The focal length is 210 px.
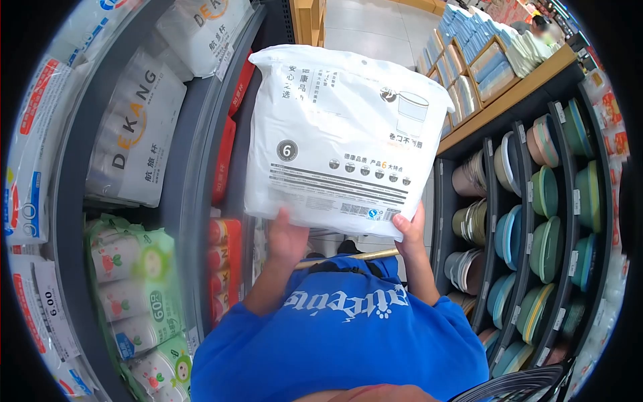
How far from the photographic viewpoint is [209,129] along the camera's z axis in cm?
34.8

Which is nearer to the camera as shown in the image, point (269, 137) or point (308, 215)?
point (269, 137)

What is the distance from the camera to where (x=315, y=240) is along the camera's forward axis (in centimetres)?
173.7

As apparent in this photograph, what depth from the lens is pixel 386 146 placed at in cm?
26.9

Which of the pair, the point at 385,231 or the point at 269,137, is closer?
the point at 269,137

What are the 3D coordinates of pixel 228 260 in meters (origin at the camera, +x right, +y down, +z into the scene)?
(-0.261, 0.148, 0.540)

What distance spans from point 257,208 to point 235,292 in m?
0.397

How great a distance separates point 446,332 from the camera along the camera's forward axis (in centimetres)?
23.3

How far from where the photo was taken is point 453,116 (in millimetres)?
1177

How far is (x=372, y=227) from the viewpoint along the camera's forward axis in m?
0.326

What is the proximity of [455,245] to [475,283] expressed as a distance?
2.099 ft

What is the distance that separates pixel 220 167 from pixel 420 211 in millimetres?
568

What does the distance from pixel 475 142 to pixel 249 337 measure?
160.2cm

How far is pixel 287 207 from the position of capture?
30.8cm

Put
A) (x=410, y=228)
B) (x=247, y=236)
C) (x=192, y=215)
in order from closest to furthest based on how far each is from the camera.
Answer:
(x=410, y=228) → (x=192, y=215) → (x=247, y=236)

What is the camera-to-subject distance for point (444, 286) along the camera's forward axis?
1.466m

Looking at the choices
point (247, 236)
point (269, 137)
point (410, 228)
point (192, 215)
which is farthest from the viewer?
point (247, 236)

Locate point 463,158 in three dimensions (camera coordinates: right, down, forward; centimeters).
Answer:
(116.3, -40.5, 134.3)

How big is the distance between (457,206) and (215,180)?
182.2 cm

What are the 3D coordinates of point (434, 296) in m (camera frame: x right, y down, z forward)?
(0.259, 0.198, 0.383)

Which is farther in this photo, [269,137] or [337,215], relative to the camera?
[337,215]

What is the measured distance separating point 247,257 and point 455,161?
5.538 feet

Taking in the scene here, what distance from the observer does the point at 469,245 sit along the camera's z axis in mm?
1786
